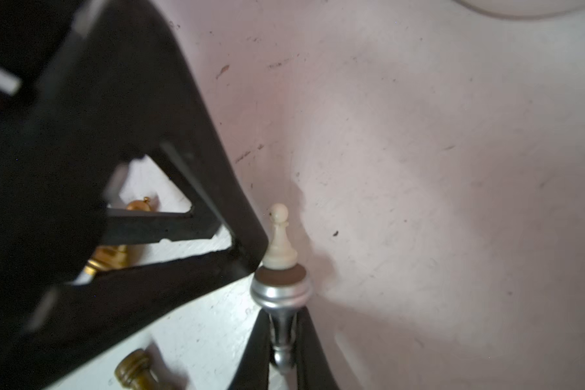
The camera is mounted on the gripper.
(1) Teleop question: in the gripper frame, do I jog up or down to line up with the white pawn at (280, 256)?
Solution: up
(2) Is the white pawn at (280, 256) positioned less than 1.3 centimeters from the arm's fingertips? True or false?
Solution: false
